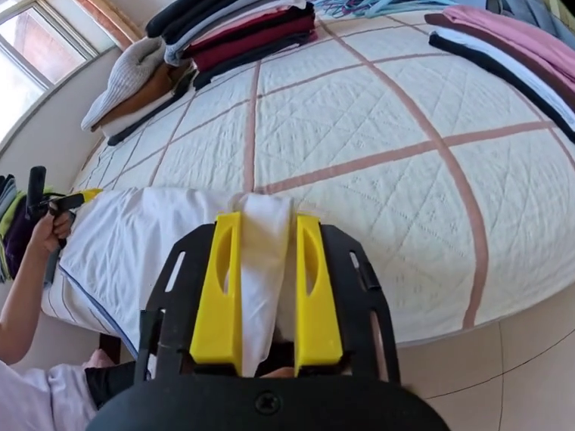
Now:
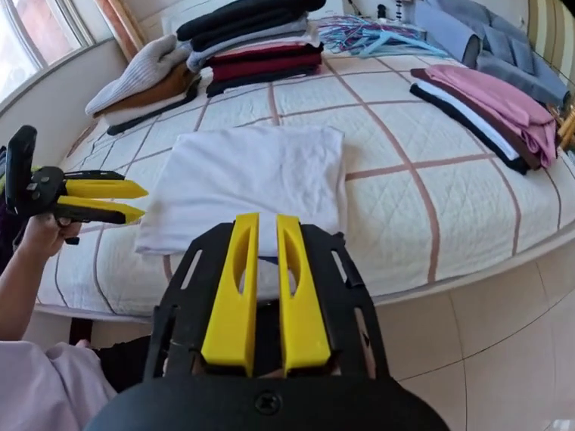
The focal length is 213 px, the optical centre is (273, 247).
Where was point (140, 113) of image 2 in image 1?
[133, 119]
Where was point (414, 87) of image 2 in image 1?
[434, 37]
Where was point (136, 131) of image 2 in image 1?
[131, 139]
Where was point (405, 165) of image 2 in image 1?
[431, 143]
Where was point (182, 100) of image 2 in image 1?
[171, 98]
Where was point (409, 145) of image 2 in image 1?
[436, 111]
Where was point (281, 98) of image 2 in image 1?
[265, 75]
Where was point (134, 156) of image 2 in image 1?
[123, 168]
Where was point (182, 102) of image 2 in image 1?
[172, 100]
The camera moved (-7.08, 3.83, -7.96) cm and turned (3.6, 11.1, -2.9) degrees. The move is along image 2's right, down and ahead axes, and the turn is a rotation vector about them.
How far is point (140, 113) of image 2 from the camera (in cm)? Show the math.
In image 1: (133, 119)
Lens distortion: too large to triangulate
Estimated depth ~ 48.5 cm
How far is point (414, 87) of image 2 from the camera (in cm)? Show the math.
In image 1: (434, 37)
Lens distortion: too large to triangulate
Estimated depth ~ 30.1 cm
